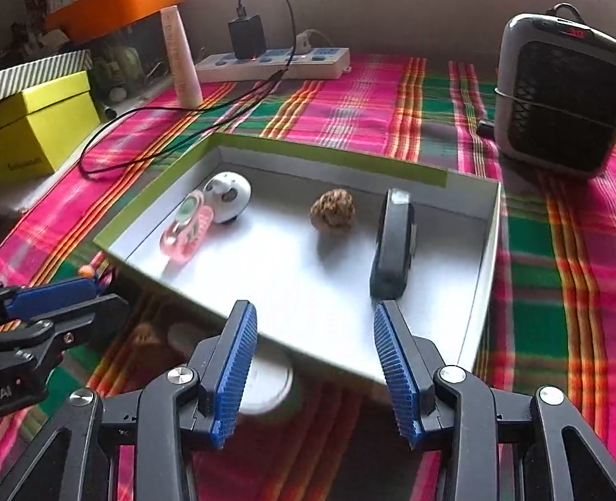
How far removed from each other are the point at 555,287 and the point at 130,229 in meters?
0.299

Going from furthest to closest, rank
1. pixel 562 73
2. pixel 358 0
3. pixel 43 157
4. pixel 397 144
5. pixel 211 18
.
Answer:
1. pixel 211 18
2. pixel 358 0
3. pixel 43 157
4. pixel 397 144
5. pixel 562 73

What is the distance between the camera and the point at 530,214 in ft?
0.718

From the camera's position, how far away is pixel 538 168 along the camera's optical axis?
249 mm

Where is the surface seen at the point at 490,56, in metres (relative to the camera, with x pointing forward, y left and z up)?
(0.445, -0.307, 0.318)

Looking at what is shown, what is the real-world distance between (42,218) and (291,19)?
0.513 meters

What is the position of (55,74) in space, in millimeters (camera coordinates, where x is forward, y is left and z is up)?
(352, 375, 248)

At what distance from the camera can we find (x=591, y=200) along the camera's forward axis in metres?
0.217

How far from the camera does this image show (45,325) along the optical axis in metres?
0.110

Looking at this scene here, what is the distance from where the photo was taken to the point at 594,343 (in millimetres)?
146

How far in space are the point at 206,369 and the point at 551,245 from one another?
23.0 cm

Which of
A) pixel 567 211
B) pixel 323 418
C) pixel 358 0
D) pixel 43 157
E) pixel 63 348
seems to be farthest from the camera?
pixel 358 0

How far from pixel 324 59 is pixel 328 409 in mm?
422

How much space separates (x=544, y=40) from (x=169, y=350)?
1.060 ft

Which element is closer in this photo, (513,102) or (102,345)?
(102,345)

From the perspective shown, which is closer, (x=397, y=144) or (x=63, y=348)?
(x=63, y=348)

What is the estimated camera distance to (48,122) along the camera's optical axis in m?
0.350

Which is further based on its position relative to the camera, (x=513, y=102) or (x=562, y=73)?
(x=513, y=102)

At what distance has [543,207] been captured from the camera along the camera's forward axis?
22.1 cm

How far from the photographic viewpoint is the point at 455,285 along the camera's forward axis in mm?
190

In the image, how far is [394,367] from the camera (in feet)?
0.299

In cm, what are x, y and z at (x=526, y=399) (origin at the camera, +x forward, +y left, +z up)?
(7.0, -5.6, -4.0)

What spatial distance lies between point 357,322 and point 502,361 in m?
0.085
